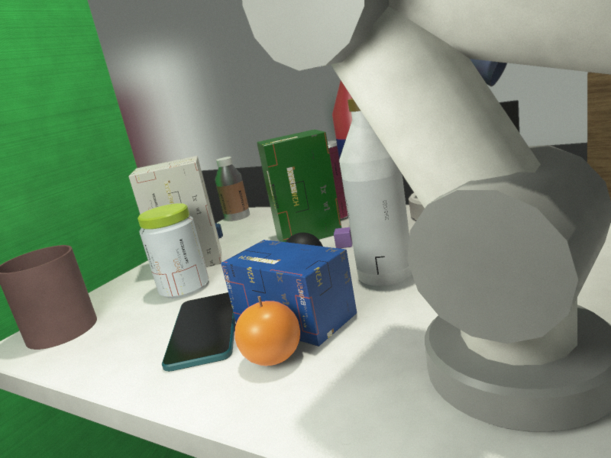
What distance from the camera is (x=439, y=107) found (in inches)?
12.39

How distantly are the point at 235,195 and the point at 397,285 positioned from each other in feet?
1.550

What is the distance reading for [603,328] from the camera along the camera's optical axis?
36.1 cm

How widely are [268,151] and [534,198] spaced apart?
473 mm

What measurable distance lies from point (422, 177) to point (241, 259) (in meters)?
0.253

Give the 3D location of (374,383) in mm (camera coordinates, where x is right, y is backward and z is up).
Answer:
(58, -404, -131)

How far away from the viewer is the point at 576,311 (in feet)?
1.111

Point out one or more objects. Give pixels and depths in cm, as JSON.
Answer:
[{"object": "cube", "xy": [343, 237], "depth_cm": 70.5}, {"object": "mug", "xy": [47, 296], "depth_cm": 56.1}, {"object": "phone", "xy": [201, 333], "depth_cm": 52.5}, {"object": "box", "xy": [300, 184], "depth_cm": 73.2}]

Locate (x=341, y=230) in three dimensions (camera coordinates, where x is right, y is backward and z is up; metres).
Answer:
(0.053, -0.716, -0.002)

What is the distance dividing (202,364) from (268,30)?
0.318 meters

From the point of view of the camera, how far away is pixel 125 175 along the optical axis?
3.806ft

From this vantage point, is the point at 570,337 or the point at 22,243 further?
the point at 22,243

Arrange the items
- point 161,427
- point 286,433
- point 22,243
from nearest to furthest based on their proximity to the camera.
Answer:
point 286,433, point 161,427, point 22,243

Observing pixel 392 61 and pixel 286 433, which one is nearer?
pixel 392 61

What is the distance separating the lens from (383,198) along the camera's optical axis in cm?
53.7

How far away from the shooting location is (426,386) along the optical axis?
38.8cm

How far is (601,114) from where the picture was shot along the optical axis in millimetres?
2270

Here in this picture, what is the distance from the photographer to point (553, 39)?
0.291 m
